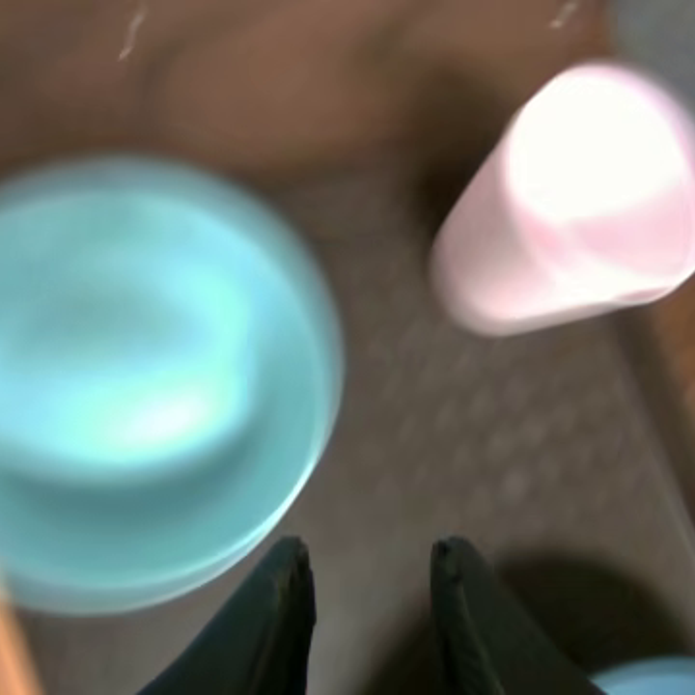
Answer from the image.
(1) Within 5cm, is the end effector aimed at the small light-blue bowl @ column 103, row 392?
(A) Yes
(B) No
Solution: (B)
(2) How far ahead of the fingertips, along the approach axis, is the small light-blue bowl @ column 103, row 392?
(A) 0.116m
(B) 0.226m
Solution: (A)
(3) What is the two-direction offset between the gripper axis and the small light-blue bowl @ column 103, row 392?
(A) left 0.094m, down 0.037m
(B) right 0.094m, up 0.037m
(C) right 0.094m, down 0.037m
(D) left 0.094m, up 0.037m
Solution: (A)
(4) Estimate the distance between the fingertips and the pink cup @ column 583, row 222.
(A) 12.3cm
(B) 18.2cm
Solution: (B)
